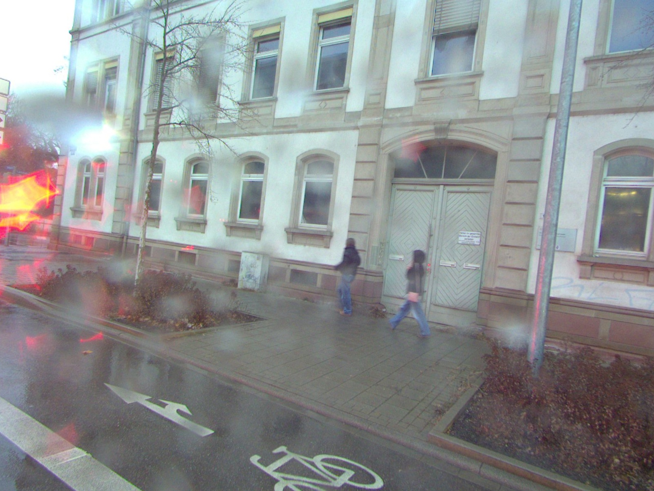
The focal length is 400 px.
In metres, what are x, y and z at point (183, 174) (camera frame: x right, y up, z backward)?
(-4.88, 2.32, -13.82)

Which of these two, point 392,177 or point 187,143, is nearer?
point 392,177

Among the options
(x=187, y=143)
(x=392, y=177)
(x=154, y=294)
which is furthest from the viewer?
(x=187, y=143)

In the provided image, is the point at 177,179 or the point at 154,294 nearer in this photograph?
the point at 154,294

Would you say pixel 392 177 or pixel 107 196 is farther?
pixel 107 196

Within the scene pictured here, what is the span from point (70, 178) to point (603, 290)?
19.4 m

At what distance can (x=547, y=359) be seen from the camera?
16.7 ft

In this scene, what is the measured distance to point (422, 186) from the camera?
9839 millimetres

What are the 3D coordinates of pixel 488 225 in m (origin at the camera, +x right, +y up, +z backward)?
(3.57, 0.42, -8.93)

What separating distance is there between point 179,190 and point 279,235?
4726 millimetres

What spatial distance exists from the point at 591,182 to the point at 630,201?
0.74m

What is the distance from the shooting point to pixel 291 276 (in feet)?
36.6

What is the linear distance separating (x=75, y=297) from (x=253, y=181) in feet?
20.5

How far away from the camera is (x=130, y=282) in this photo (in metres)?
7.70

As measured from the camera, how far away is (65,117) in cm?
1511

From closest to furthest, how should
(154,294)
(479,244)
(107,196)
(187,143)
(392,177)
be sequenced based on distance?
(154,294), (479,244), (392,177), (187,143), (107,196)

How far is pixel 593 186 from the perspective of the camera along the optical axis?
25.0 ft

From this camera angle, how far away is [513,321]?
8.05m

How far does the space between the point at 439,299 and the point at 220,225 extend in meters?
7.14

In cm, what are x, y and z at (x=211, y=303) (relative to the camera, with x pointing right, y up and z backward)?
(-227, -109, -789)

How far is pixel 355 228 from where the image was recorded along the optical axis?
1008 cm

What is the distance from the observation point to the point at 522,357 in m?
5.27

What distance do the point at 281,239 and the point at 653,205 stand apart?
27.3 feet
